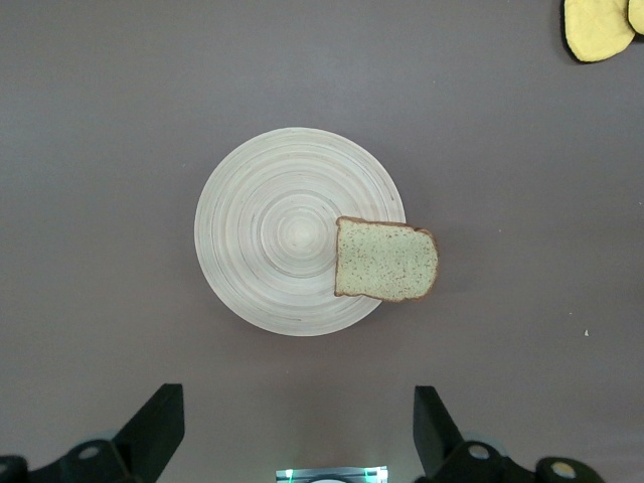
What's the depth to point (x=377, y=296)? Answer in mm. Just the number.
545

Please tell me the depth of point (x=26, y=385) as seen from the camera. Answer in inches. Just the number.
25.2

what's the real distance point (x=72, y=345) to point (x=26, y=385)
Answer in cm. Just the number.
11.3

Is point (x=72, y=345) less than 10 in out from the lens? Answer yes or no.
no

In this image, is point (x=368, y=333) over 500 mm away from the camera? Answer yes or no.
yes

